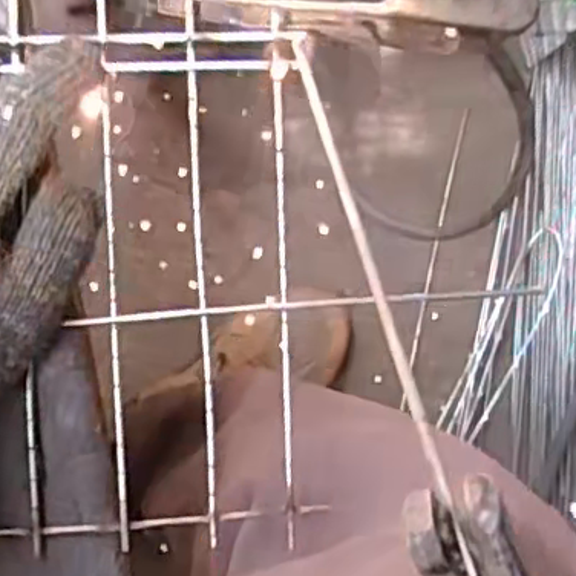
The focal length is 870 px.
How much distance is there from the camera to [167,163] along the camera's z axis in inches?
31.50

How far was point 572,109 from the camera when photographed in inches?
33.47

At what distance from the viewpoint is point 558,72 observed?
846 millimetres

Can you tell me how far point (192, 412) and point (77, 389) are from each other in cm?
21.7

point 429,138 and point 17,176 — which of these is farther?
point 429,138

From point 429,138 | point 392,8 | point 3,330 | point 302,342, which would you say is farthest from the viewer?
point 429,138

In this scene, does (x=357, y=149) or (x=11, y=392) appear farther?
(x=357, y=149)

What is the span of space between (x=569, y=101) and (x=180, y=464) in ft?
1.701

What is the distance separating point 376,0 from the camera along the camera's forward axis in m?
0.396

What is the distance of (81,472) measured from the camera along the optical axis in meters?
0.381

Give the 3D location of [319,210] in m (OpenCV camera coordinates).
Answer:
(0.028, -0.070, 0.810)

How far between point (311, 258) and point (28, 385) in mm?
462

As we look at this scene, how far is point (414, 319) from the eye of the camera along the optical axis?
82.5cm

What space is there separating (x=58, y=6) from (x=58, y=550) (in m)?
0.577

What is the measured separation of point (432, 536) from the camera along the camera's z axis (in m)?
0.232

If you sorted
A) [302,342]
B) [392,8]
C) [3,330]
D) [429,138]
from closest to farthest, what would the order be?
[3,330]
[392,8]
[302,342]
[429,138]

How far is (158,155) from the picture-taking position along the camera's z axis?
796mm

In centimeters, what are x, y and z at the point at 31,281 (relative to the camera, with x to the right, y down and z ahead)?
(-10.3, -0.3, 34.7)

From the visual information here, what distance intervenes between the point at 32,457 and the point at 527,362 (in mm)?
569

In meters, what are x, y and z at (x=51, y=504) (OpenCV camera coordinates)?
(-0.105, 0.096, 0.375)

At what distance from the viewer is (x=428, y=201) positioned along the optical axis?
2.768 ft

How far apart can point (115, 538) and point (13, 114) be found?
7.30 inches

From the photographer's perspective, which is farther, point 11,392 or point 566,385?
point 566,385
